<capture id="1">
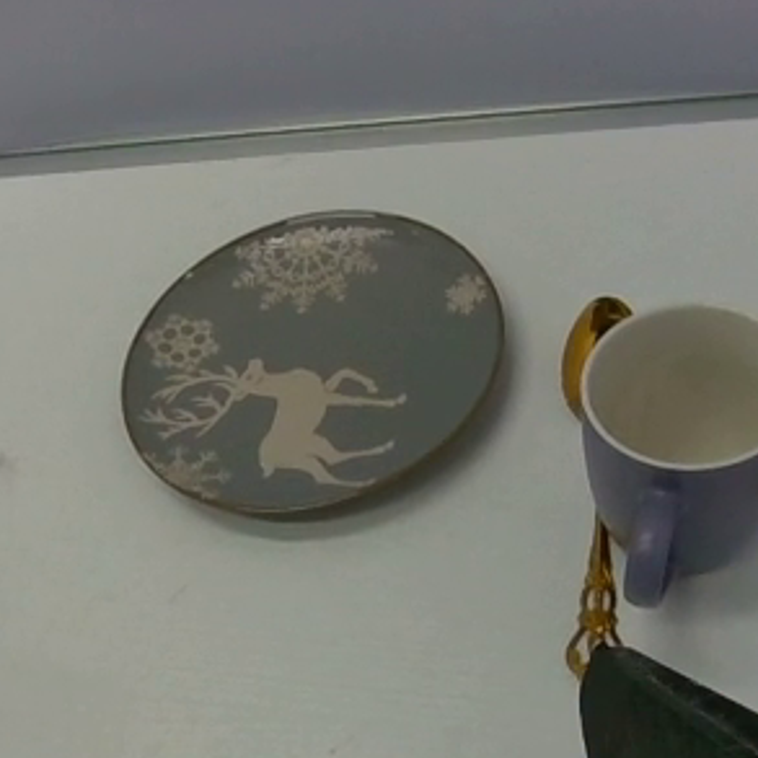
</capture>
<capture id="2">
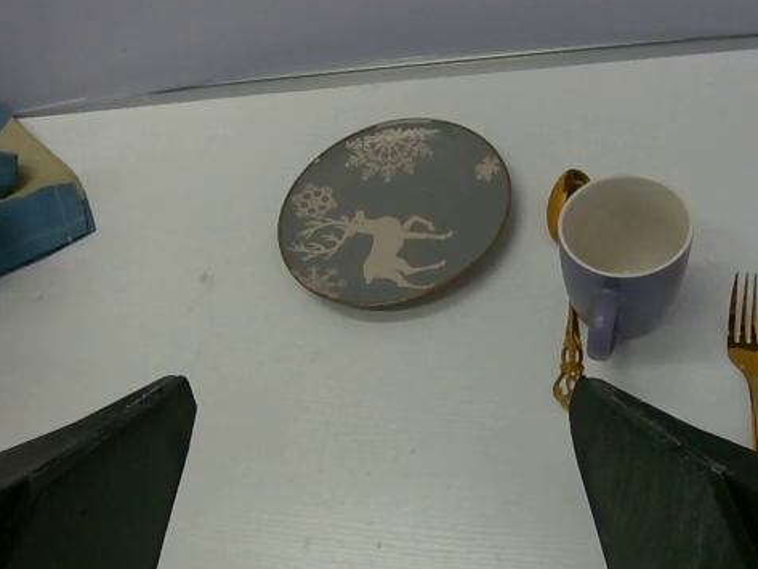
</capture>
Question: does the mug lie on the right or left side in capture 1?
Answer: right

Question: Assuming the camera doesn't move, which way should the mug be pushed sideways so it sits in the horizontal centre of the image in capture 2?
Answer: left

